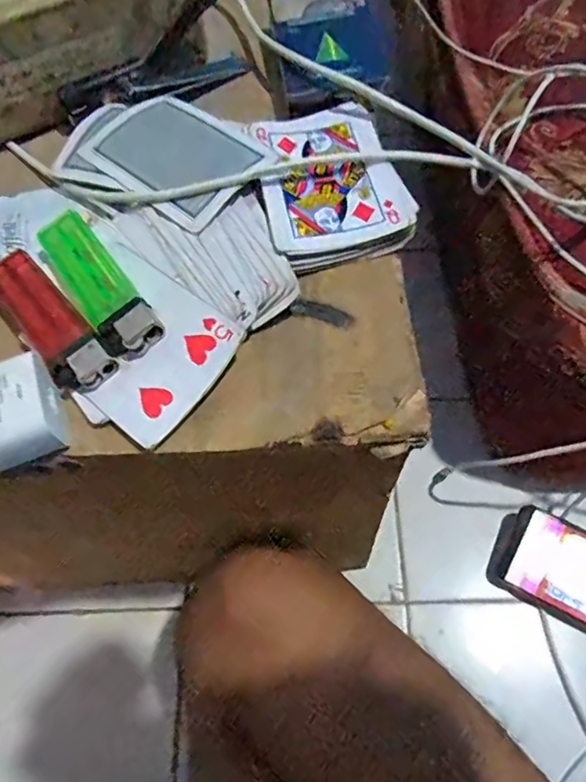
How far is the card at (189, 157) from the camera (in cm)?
27.9
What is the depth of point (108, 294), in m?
0.239
